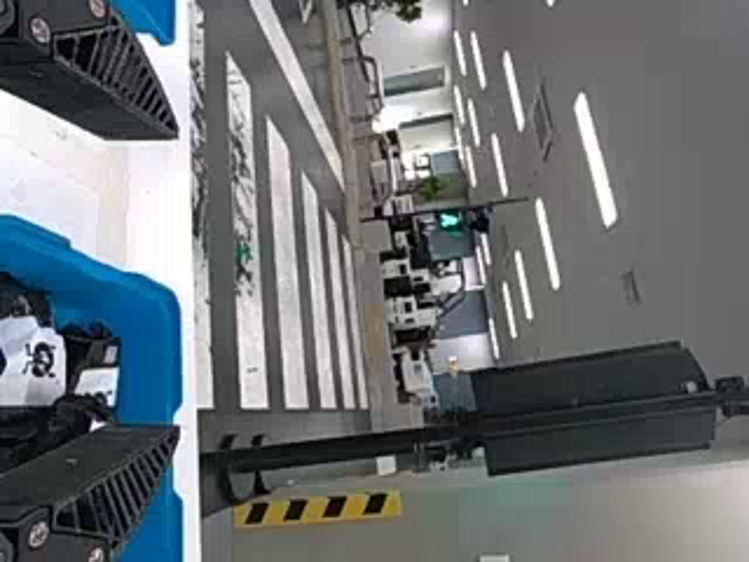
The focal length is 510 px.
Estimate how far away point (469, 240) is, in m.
7.932
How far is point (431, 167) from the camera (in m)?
7.617
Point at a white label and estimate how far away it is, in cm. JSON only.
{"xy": [33, 378], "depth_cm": 35.4}
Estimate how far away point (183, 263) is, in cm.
71.2
